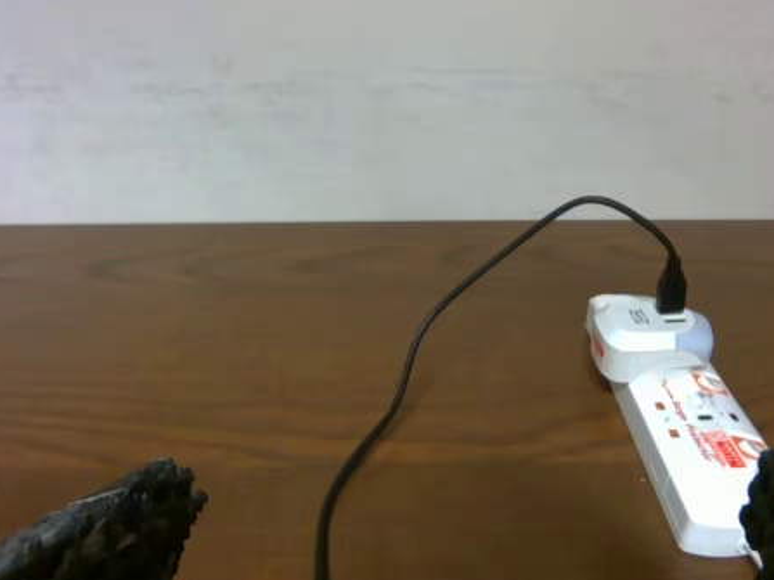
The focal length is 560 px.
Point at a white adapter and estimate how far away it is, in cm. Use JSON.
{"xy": [695, 435], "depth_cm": 30.3}
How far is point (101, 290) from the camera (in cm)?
49.3
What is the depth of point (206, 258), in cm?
54.2
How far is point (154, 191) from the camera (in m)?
0.589
